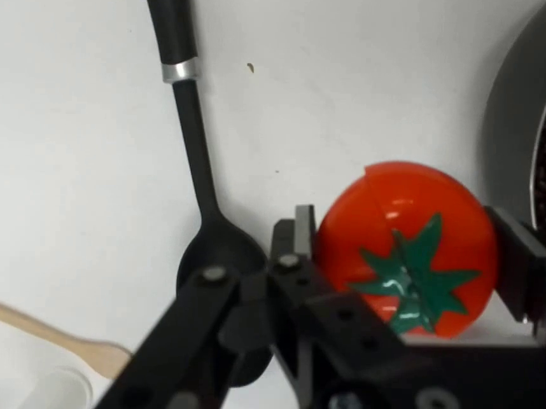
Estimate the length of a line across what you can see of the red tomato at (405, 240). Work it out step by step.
Physical size ≈ 5.5 cm
Edge pixels: (340, 195), (488, 299)
Size in pixels = √((488 - 340)² + (299 - 195)²) = 181 px
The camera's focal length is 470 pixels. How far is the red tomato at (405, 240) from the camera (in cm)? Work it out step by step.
Distance from the camera = focal length × physical size / size in pixels = 470 × 5.5 / 181 = 14.3 cm
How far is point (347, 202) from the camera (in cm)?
14.6
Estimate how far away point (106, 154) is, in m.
0.340
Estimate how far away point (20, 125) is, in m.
0.339
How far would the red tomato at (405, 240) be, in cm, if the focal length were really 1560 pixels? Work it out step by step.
Distance from the camera = focal length × physical size / size in pixels = 1560 × 5.5 / 181 = 47.4 cm
